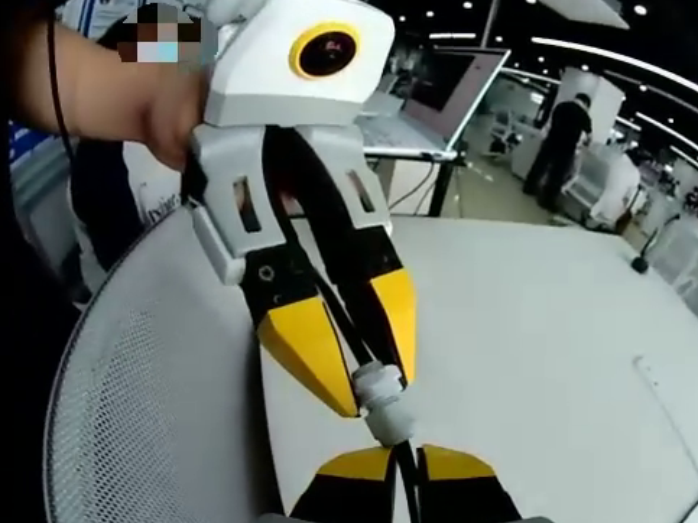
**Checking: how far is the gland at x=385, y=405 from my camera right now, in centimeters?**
The gland at x=385, y=405 sits about 10 centimeters away.

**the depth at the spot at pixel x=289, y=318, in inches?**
Close to 4 inches.

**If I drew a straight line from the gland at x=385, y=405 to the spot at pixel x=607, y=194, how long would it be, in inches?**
Just about 117 inches.

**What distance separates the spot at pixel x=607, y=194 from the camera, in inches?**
Maybe 77 inches.

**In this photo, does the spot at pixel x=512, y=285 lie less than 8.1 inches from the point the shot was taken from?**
no

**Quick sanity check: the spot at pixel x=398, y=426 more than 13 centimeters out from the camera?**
no

